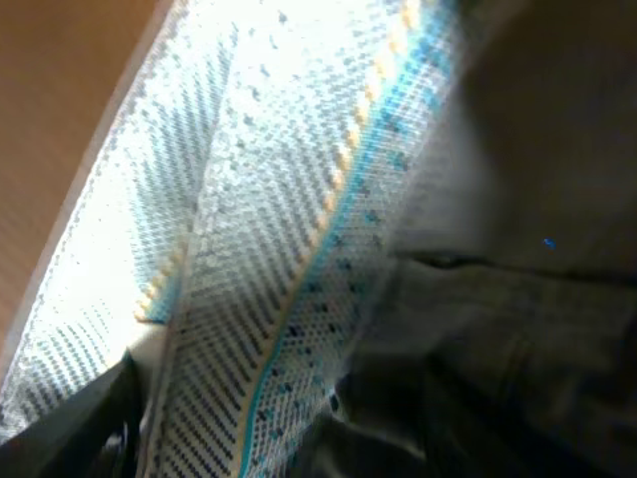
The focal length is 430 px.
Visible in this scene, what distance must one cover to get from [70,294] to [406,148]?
95 mm

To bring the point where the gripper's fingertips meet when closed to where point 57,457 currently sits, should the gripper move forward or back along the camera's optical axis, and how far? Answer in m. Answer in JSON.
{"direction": "back", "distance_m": 0.035}

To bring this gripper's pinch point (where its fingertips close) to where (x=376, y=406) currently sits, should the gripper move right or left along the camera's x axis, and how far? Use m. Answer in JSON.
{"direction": "right", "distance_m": 0.023}

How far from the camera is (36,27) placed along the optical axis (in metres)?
0.11

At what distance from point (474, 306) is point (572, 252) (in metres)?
0.03

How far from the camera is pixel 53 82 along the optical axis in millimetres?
109

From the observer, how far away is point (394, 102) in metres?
0.10

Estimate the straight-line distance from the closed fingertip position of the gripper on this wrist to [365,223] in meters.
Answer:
0.04

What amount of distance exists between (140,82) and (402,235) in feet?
0.24

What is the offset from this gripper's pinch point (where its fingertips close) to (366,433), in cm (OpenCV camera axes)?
(2.1, 1.2, 0.9)

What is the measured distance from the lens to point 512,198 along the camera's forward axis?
104 millimetres

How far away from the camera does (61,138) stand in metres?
0.11

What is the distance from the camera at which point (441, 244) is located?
0.10m

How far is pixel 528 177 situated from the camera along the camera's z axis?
0.10m

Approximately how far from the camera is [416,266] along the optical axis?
0.10 m

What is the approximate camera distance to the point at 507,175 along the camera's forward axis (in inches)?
4.06

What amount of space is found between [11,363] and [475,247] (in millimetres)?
136

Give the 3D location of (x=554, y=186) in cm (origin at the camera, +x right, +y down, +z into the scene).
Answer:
(5.3, -1.2, 10.3)

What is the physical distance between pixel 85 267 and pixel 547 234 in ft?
0.37

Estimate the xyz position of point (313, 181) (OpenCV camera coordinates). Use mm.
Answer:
(-1, -13, 97)

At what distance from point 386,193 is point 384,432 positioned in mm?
56

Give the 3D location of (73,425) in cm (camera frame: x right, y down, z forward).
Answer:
(-3.9, 2.9, 6.4)
